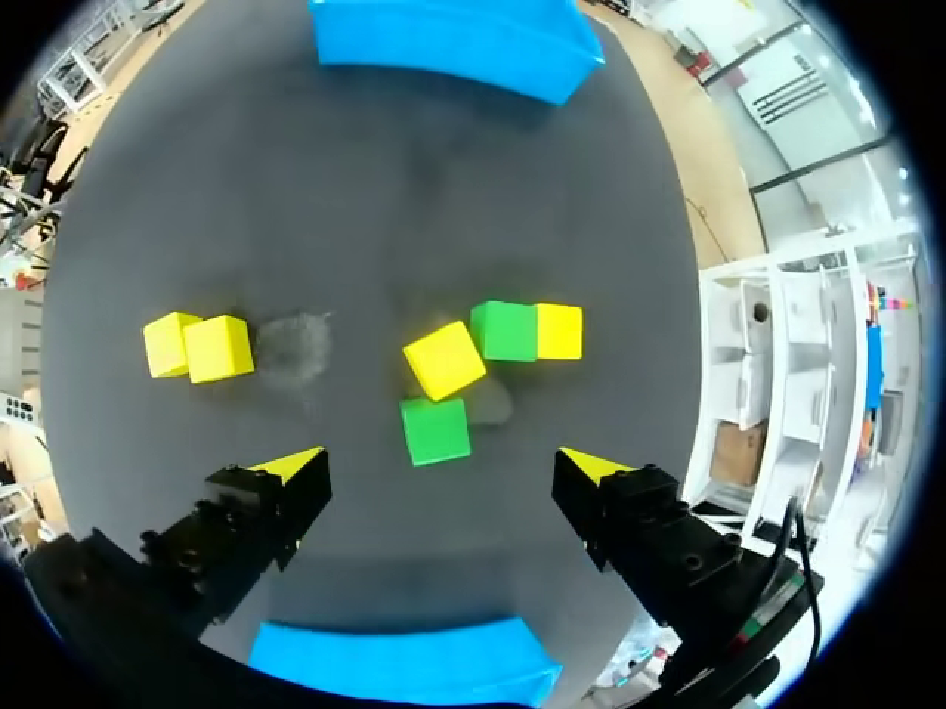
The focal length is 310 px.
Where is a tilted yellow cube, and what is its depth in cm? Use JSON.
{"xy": [445, 359], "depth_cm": 14.7}
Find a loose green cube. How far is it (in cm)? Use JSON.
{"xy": [436, 430], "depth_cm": 14.5}
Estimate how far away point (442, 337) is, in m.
0.147
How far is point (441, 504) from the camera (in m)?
0.172
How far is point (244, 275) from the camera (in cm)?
15.3
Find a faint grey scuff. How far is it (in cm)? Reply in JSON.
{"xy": [296, 347], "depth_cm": 15.9}
